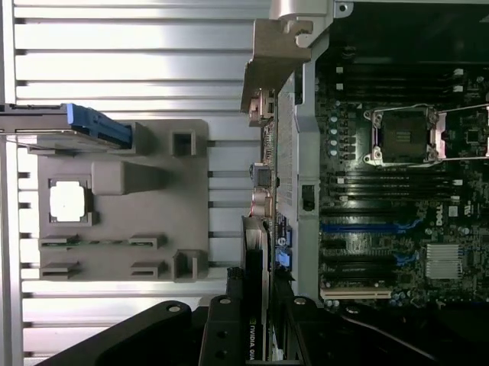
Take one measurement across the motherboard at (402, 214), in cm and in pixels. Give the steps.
Actual size ~ 30.6 cm
Opposite edges: (402, 65), (402, 306)
Size in pixels = 306 - 65 = 241 px
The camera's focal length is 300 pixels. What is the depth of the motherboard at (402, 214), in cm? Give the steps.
Distance = focal length * actual size / size in pixels = 300 * 30.6 / 241 = 38.1 cm
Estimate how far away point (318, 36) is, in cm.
22.9
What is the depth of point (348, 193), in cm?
37.8
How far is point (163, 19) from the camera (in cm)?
38.9
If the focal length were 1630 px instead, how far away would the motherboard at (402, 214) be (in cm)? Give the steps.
Distance = focal length * actual size / size in pixels = 1630 * 30.6 / 241 = 207.0 cm
